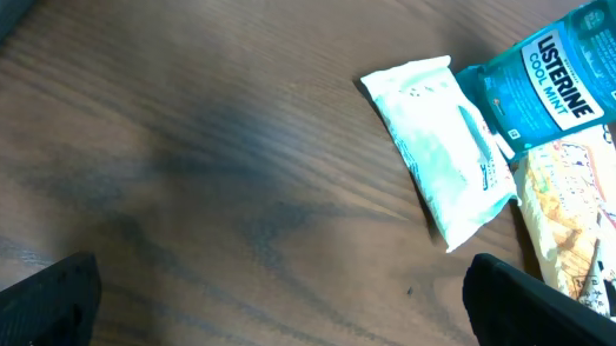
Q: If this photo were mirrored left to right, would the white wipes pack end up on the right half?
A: No.
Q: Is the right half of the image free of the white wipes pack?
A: No.
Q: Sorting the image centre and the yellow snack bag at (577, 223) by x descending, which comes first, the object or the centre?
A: The object.
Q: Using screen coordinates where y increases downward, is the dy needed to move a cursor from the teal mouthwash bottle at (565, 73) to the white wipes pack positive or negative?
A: Positive.
